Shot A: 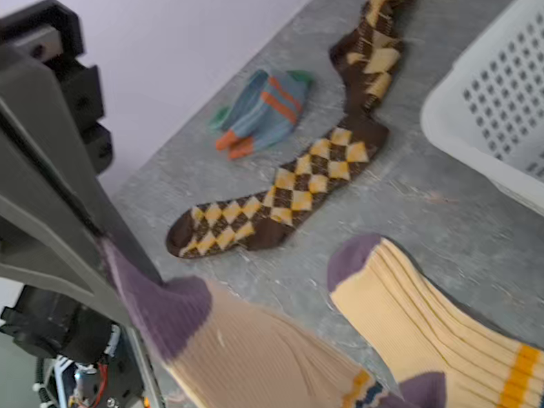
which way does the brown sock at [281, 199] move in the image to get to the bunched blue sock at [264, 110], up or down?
up
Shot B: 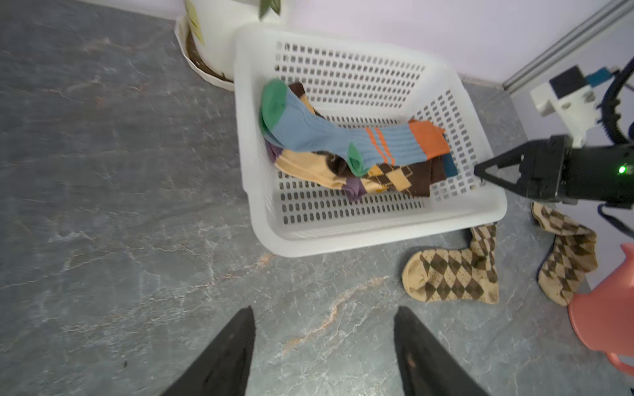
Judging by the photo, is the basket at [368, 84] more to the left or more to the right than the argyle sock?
left
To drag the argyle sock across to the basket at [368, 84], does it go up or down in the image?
up
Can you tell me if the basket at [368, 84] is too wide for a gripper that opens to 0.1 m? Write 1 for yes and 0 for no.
1
